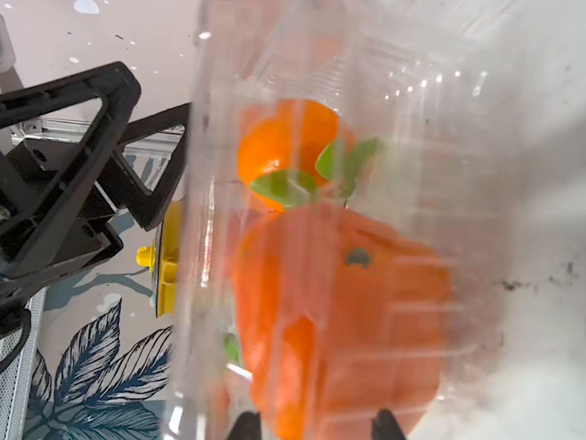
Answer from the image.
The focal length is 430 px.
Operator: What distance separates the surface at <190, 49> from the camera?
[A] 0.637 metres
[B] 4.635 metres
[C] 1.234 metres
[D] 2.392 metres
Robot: A
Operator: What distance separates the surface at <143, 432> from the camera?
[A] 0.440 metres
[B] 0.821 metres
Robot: B
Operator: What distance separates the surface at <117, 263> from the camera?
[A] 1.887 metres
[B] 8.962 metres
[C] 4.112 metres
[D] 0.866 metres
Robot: D
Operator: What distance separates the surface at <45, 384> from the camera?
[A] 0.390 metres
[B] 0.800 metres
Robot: B
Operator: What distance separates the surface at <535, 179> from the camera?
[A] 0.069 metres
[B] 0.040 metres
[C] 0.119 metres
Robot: C
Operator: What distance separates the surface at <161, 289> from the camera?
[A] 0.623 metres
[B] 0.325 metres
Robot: A
